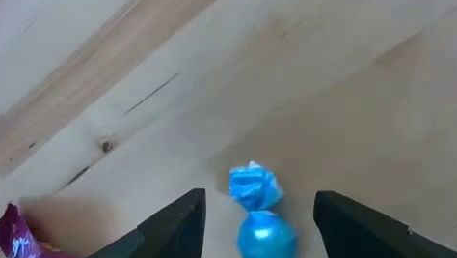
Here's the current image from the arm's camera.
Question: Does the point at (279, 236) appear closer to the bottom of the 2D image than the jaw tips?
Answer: yes

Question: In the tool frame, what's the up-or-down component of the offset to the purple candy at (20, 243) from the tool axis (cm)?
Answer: down: 3.4 cm

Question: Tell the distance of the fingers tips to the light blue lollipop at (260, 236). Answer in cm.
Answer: 1.2 cm

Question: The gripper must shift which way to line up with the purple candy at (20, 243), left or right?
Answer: left

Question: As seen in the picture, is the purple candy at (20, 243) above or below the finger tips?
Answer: below

